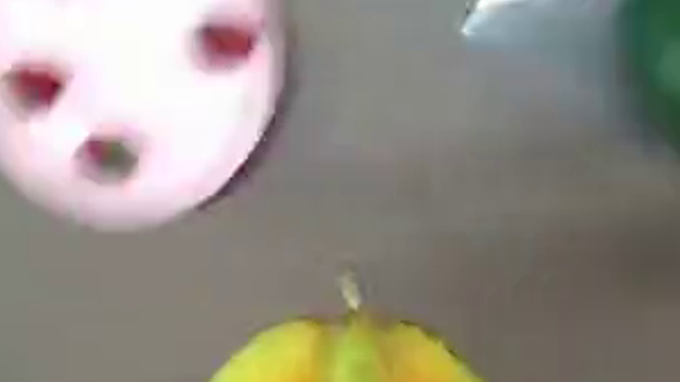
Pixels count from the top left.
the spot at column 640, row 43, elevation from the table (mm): 72
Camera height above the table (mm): 543
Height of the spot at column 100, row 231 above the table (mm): 0
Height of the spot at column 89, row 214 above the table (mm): 16
